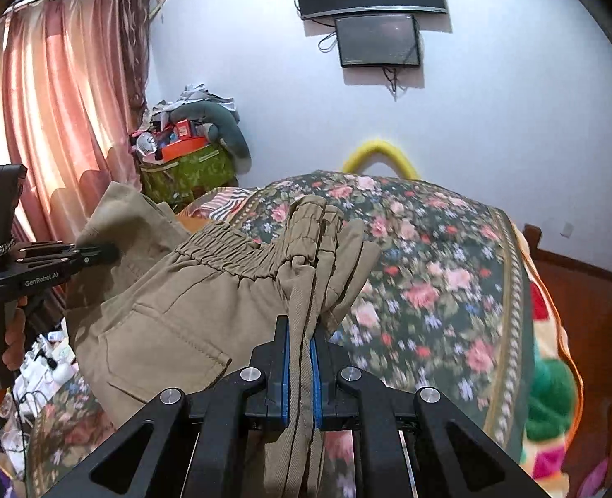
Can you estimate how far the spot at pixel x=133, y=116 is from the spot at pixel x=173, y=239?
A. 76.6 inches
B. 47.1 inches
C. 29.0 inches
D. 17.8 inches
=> A
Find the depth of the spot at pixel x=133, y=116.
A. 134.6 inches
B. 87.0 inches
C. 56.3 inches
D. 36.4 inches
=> C
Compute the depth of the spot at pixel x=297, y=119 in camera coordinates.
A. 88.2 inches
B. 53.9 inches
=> B
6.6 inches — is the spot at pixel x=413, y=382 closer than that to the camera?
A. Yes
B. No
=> B
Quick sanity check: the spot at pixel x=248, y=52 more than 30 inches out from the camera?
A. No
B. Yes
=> B
